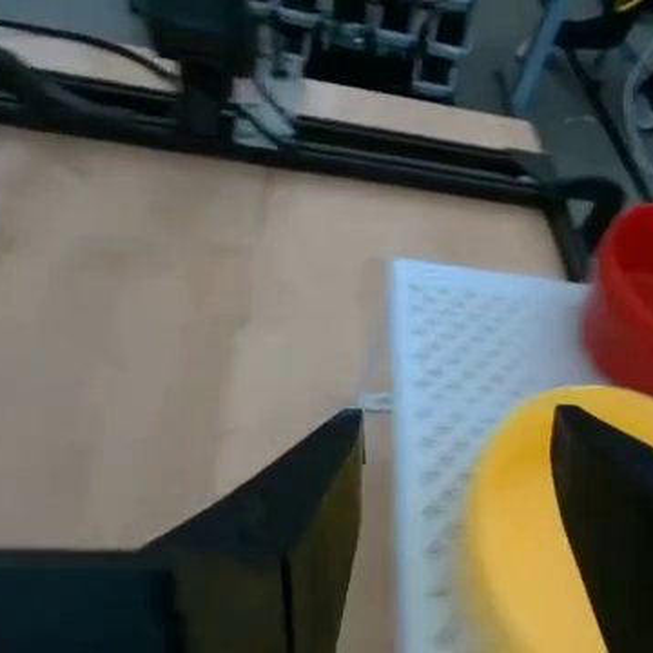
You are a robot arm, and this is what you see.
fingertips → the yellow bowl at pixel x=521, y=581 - 3.5 inches
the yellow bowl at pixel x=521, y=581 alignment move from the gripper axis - right: 1.0 inches, down: 3.0 inches
